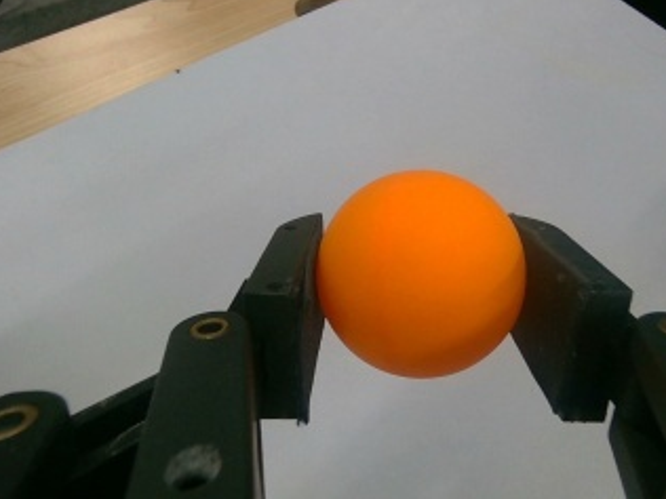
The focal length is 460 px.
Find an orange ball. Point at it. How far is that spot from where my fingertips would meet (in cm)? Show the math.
Where the fingertips would meet: pixel (407, 254), depth ≈ 11.2 cm
Orange ball: pixel (420, 257), depth ≈ 8.1 cm
Ahead = object depth - fingertip depth = 8.1 - 11.2 = -3.1 cm
Right of the fingertips ≈ 0.0 cm
Down from the fingertips ≈ 0.0 cm
Straight-line distance = sqrt(ahead^2 + right^2 + down^2) = sqrt((-3.1)^2 + 0.0^2 + 0.0^2) = 3.1 cm
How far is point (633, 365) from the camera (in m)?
0.07
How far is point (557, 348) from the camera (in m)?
0.08
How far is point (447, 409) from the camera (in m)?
0.24
